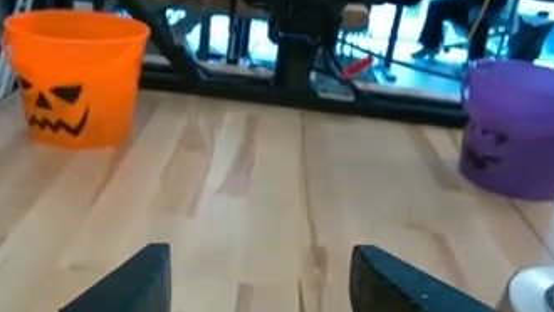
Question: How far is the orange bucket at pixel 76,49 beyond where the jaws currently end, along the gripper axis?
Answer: 42.4 centimetres

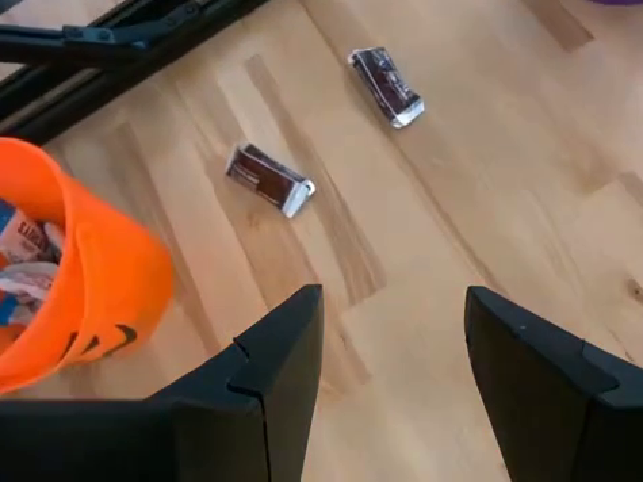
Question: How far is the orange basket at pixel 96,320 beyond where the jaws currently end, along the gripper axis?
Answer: 12.7 centimetres

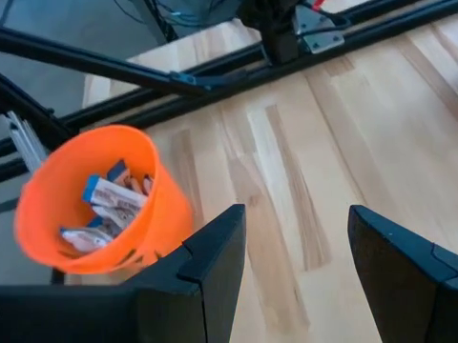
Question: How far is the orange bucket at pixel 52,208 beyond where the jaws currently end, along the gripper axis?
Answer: 19.2 centimetres

